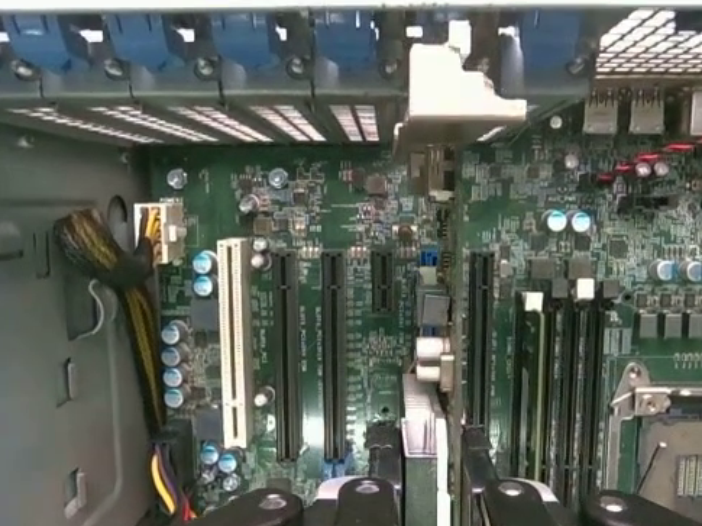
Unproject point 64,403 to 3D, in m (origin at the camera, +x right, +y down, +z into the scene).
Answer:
(-0.093, 0.046, 0.191)

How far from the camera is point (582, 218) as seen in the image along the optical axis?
0.224 metres

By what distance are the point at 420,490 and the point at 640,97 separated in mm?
167

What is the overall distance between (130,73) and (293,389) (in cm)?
15.2

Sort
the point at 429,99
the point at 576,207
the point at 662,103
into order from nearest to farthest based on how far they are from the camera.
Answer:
the point at 429,99 → the point at 662,103 → the point at 576,207

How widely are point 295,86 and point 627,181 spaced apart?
15.9 centimetres

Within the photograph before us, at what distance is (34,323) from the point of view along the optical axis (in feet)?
0.573

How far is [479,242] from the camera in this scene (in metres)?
0.234

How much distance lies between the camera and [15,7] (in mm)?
88

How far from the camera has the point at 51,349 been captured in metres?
0.184

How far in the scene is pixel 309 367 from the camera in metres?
0.243

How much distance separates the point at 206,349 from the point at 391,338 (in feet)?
0.258

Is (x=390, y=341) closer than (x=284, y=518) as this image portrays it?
No

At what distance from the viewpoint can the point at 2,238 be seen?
161 millimetres

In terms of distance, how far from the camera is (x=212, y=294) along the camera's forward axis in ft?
0.787

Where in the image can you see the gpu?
(426, 416)

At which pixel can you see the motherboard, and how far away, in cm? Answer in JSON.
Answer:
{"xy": [361, 203], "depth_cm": 23.6}

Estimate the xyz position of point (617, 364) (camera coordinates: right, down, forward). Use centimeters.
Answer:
(11.4, 4.3, 23.5)

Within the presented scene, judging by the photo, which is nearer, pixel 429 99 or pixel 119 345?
pixel 429 99
